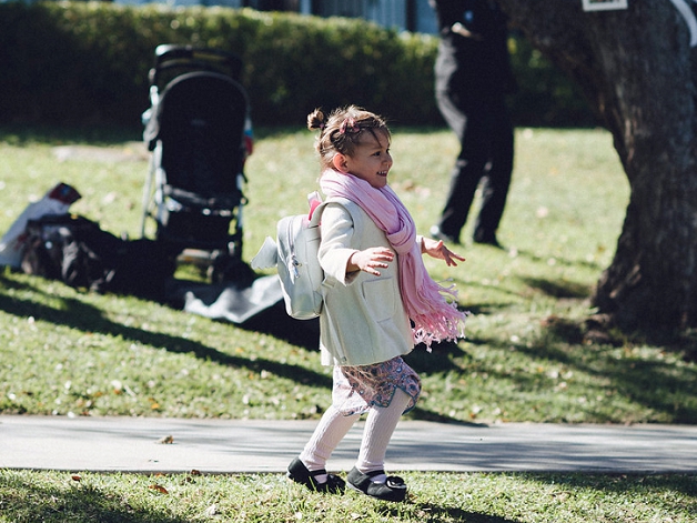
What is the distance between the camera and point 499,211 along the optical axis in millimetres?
18384

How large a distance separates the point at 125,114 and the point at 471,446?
828 inches

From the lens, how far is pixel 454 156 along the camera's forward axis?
26.6 m

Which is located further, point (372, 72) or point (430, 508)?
point (372, 72)

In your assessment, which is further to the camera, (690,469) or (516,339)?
(516,339)

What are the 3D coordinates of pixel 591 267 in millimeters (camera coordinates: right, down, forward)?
(2097, 48, 18020)

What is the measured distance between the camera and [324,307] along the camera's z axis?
7633mm

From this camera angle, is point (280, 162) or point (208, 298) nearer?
point (208, 298)

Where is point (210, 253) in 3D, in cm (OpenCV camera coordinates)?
(-102, -6, 1541)

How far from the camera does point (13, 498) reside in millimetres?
7451

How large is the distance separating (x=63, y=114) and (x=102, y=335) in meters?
17.9

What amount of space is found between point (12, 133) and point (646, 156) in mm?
15508

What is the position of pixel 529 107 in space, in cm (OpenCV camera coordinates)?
(291, -247, 3343)

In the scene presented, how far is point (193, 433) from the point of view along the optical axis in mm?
10105

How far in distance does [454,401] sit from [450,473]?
2936mm

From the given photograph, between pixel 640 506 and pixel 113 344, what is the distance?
16.6ft

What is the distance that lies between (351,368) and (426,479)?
3.25 feet

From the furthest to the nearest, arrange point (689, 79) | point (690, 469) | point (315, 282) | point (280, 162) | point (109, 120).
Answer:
point (109, 120)
point (280, 162)
point (689, 79)
point (690, 469)
point (315, 282)

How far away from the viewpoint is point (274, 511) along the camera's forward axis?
7.56 meters

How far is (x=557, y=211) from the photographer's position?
2265 cm

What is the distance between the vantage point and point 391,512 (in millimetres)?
7686

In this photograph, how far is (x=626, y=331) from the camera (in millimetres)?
13740

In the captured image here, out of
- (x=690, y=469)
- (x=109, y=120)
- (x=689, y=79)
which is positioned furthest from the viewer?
(x=109, y=120)
